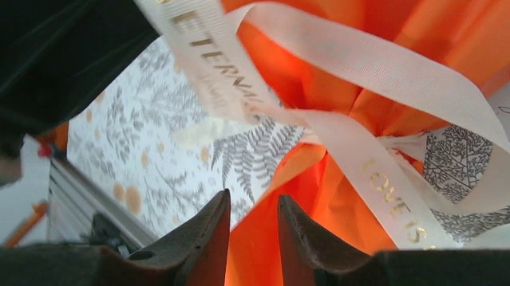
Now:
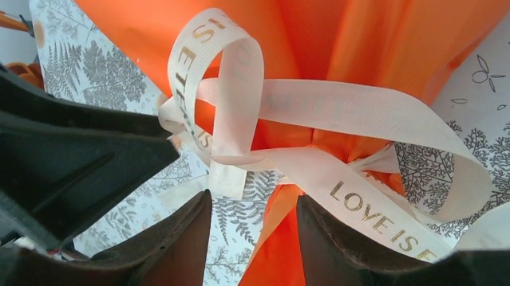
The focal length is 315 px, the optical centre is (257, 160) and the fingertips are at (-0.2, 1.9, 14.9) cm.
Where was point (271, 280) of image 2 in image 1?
[266, 230]
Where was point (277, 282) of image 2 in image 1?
[271, 233]
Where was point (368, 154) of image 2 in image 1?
[402, 134]
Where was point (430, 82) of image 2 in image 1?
[494, 76]
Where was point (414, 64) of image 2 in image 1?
[488, 52]
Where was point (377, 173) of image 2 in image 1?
[405, 155]
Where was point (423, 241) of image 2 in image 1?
[431, 235]
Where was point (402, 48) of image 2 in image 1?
[482, 32]
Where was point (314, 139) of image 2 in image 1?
[354, 106]
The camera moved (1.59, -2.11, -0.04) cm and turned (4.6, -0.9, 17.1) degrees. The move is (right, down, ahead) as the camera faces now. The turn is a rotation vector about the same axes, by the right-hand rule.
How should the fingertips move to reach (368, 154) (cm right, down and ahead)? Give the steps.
In image 1: (402, 134)
Lens distortion: small
Corrected for the turn = (402, 134) rotated by (-4.6, 0.9, -17.1) degrees = (396, 117)
Shift in y = 117 − 154 = -37 px
Pixels from centre = 117 − 160 = -43 px
Depth = (focal length × move down − pixels from centre × move ahead) / shift = (315 × (-2.11) − (-43) × (-0.04)) / (-37) = (-664.65 − 1.72) / (-37) = -666.37 / (-37) = 18.0 cm
Right of the camera = (x − centre x) × depth / focal length = (368 − 257) × 18.0 / 315 = 6.3 cm
Down from the camera = (y − centre y) × depth / focal length = (154 − 160) × 18.0 / 315 = -0.3 cm
Offset = (right, down, depth) − fingertips = (6.3, -0.3, 18.0) − (-0.2, 1.9, 14.9) = (6.5, -2.2, 3.1) cm
Would closing now pinch that exact spot? no
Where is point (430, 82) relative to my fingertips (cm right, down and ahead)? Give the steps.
In image 1: (494, 76)
Lens distortion: small
Corrected for the turn = (494, 76) rotated by (-4.6, 0.9, -17.1) degrees = (464, 36)
Shift in y = 36 − 82 = -46 px
Pixels from centre = 36 − 160 = -124 px
Depth = (focal length × move down − pixels from centre × move ahead) / shift = (315 × (-2.11) − (-124) × (-0.04)) / (-46) = (-664.65 − 4.96) / (-46) = -669.61 / (-46) = 14.6 cm
Right of the camera = (x − centre x) × depth / focal length = (430 − 257) × 14.6 / 315 = 8.0 cm
Down from the camera = (y − centre y) × depth / focal length = (82 − 160) × 14.6 / 315 = -3.6 cm
Offset = (right, down, depth) − fingertips = (8.0, -3.6, 14.6) − (-0.2, 1.9, 14.9) = (8.2, -5.5, -0.3) cm
Would closing now pinch that exact spot? no
